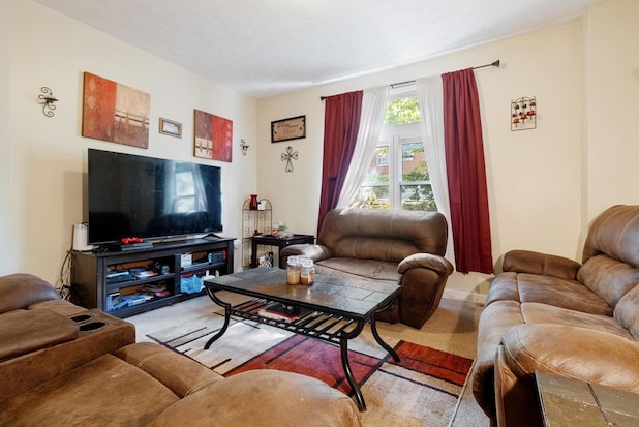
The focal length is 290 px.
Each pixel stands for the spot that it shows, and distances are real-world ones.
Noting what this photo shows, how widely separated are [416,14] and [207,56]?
2.17 meters

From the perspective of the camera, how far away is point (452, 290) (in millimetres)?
3079

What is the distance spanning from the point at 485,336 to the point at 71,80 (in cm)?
360

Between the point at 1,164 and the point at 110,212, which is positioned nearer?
the point at 1,164

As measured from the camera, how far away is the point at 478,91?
291cm

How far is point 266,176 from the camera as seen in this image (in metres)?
4.37

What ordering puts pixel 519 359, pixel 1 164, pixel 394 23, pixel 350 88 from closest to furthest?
pixel 519 359
pixel 1 164
pixel 394 23
pixel 350 88

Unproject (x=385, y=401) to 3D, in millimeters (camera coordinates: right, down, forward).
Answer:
(335, 958, 1452)

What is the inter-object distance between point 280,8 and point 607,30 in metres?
2.67

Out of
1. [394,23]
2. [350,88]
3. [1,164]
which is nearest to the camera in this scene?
[1,164]

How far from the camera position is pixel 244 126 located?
4.25 metres

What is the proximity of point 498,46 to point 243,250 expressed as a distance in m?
3.84

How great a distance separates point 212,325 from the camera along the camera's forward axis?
93.1 inches

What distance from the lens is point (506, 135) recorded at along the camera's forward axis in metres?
2.82

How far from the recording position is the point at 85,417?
2.25 feet

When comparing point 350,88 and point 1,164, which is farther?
point 350,88

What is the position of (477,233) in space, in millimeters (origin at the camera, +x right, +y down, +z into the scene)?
(1592, 200, 2879)

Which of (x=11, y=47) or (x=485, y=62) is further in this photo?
(x=485, y=62)

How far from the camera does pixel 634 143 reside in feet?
7.34

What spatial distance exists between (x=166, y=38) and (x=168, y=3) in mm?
566

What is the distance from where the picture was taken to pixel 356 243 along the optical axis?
317 cm

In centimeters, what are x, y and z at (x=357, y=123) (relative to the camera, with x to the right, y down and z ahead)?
(47, -110, 352)

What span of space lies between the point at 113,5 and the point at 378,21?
7.22ft
